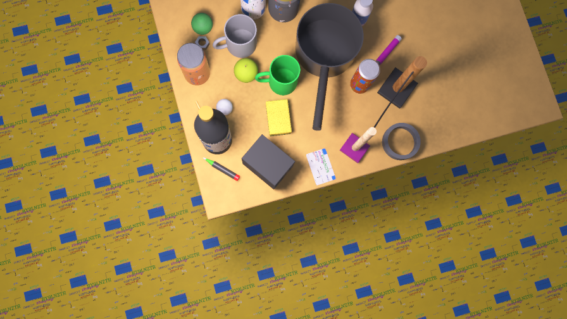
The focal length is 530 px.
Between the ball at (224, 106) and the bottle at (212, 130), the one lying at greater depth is the ball.
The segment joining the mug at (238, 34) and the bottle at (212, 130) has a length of 0.38m.
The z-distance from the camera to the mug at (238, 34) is 1.42m.
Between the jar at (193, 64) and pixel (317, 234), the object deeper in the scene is pixel (317, 234).
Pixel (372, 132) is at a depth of 1.17m.
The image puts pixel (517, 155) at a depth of 2.15m.
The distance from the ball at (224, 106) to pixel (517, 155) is 1.37m.
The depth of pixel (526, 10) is 2.25m.
